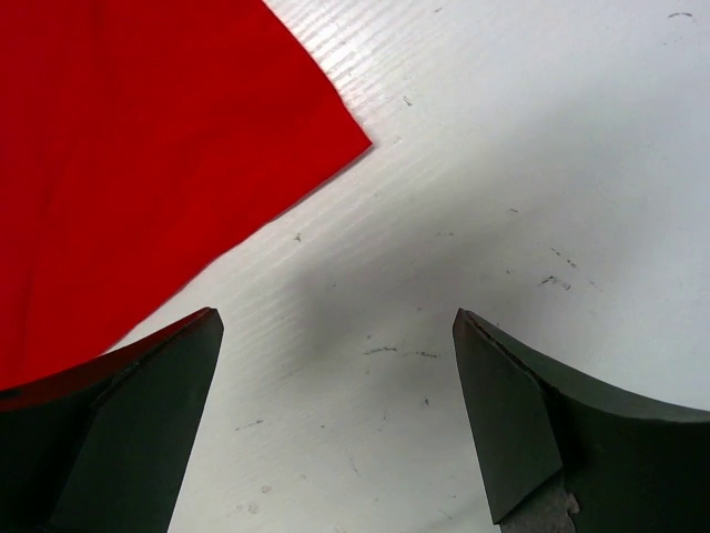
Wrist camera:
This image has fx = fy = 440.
Between the spot at column 435, row 101 and the spot at column 520, row 420, the one lying at greater depth is the spot at column 435, row 101.
The vector from the spot at column 135, row 423 to the spot at column 33, row 100 has a length of 0.164 metres.
Seen from the camera, the spot at column 399, row 452 lies at a depth of 0.225 metres.
